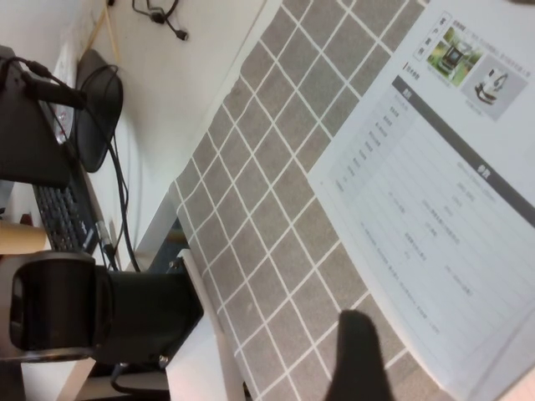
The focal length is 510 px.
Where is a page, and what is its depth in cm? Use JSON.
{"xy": [422, 183], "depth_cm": 33.3}
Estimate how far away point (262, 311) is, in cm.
45.3
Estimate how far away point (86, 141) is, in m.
0.836
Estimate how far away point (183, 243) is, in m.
0.592
